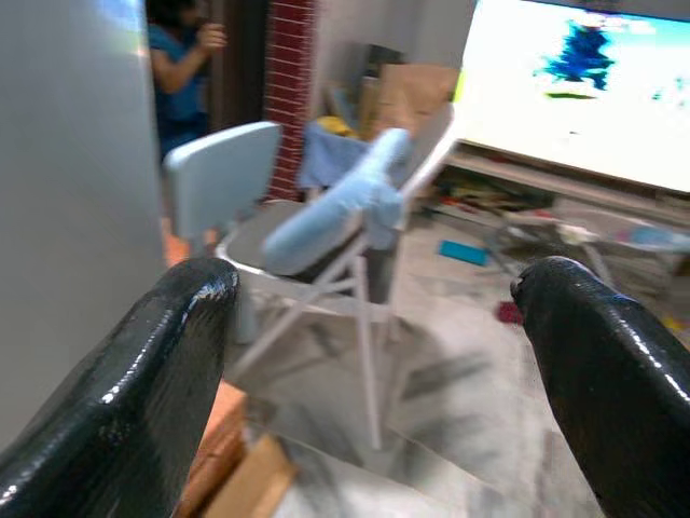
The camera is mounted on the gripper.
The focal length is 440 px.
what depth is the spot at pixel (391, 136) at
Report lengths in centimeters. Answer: 92.4 centimeters
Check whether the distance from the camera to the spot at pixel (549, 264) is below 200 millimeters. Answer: yep
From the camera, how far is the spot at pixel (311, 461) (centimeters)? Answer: 93.2 centimeters
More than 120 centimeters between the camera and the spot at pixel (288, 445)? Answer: nope
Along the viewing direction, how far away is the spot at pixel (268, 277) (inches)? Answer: 32.9 inches
